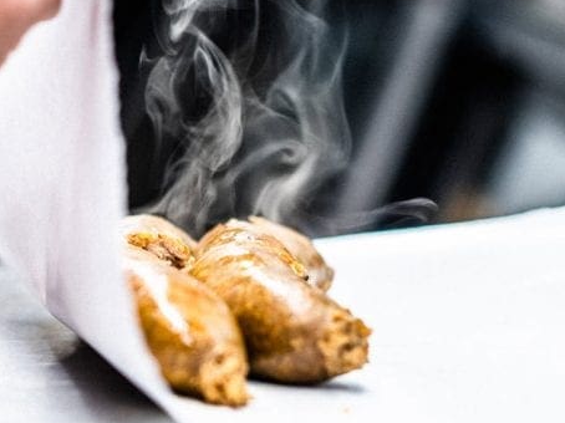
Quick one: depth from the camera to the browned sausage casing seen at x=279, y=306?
75.7 cm
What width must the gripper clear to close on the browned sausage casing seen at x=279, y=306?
3.6 cm
